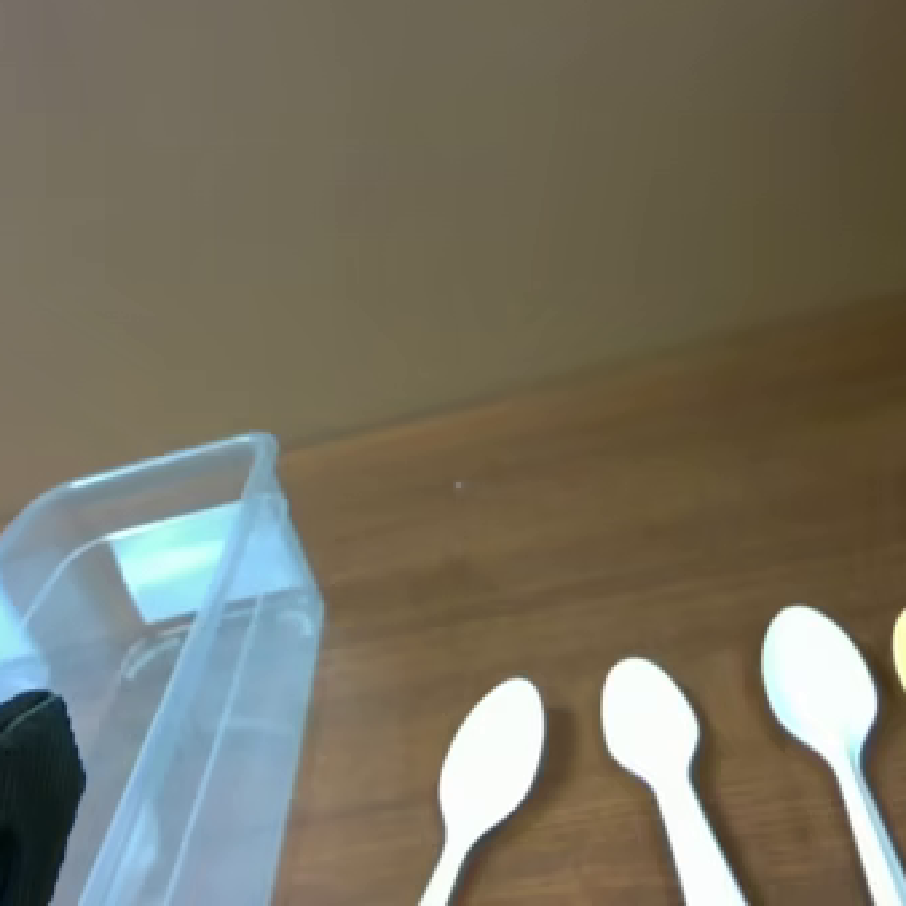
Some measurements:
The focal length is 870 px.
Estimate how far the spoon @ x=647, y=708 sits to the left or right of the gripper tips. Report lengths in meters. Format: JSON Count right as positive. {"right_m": 0.055}
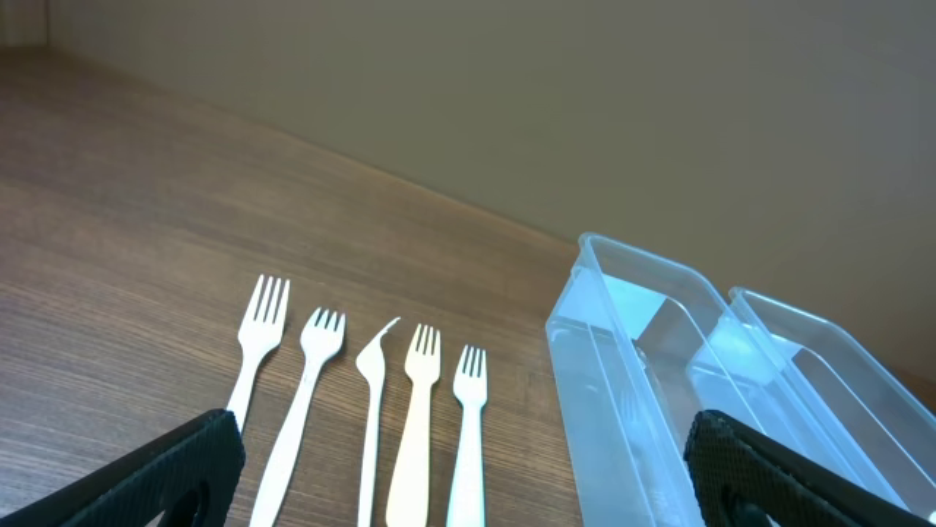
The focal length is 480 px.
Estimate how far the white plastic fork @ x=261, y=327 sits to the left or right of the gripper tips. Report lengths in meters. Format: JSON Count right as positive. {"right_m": -0.142}
